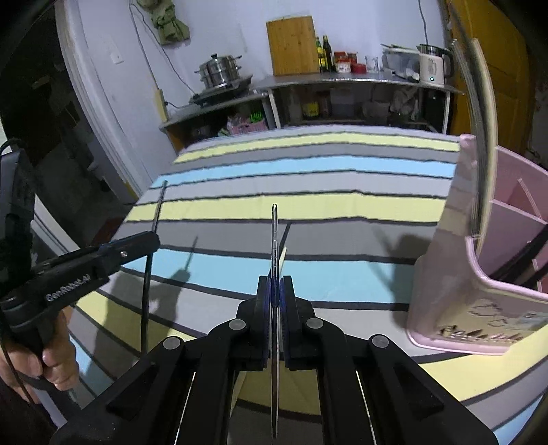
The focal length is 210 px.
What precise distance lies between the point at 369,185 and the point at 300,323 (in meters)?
0.249

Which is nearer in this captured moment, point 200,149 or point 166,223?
point 166,223

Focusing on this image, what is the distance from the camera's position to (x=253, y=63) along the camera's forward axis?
3.743 feet

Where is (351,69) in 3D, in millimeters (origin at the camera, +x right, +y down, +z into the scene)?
(488, -990, 956)

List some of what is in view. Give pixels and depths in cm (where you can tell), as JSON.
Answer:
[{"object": "thin metal chopstick", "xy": [274, 236]}, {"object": "wooden chopstick", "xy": [283, 260]}, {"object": "pink compartment holder", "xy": [442, 274], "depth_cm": 10.3}]

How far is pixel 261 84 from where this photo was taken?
978 mm

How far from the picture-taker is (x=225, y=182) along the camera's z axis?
0.355 m

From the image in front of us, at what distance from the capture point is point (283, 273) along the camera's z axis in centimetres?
21.3

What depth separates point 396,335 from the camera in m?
0.141

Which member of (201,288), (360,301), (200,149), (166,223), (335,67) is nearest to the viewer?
(360,301)

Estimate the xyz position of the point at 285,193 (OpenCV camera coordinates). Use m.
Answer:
(0.019, -0.052, 0.297)

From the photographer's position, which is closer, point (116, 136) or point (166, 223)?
point (166, 223)

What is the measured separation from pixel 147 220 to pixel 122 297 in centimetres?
15.7

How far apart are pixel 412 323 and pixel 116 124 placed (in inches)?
54.46

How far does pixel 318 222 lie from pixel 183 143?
140.1cm

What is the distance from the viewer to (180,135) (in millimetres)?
1265

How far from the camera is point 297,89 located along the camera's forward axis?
113.6 centimetres

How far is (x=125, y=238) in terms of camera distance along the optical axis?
5.62 inches
